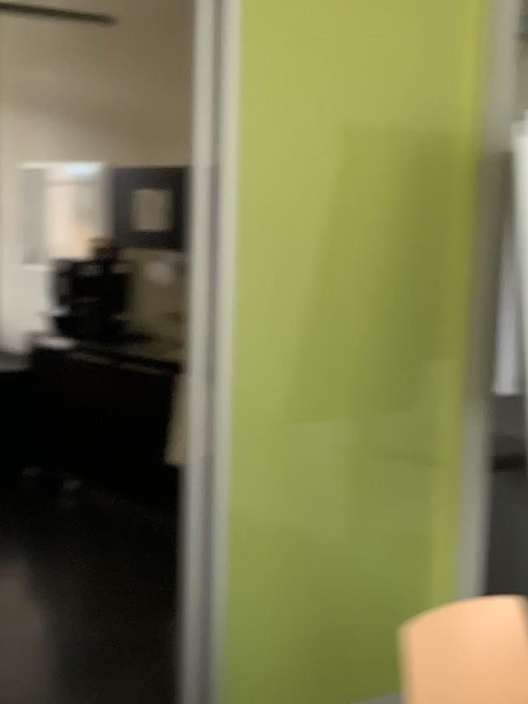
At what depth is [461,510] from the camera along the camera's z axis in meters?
4.58

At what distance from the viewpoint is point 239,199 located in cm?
393

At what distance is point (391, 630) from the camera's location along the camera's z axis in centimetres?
445

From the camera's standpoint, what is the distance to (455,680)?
2826mm

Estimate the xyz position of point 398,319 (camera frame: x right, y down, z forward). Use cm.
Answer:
(42, -10, 433)

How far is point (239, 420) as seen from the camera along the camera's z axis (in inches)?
158

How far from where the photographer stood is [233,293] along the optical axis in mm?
3961

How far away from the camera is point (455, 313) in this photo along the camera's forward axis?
4.45m

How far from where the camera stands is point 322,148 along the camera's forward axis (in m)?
4.08

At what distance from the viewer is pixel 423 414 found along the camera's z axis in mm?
4444
